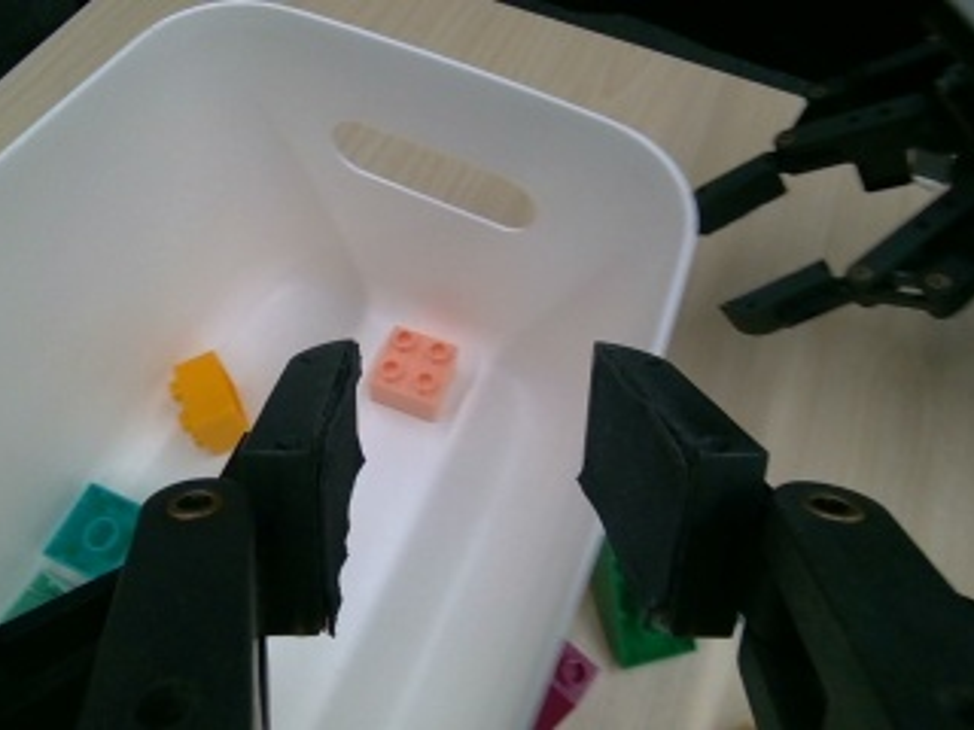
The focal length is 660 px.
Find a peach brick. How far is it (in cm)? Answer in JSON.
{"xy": [412, 369], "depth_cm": 29.5}
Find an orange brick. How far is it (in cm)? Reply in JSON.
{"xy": [208, 399], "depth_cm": 27.0}
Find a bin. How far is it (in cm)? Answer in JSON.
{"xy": [674, 257], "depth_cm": 17.9}
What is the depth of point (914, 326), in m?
0.341
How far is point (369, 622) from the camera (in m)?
0.263
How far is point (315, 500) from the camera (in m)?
0.075
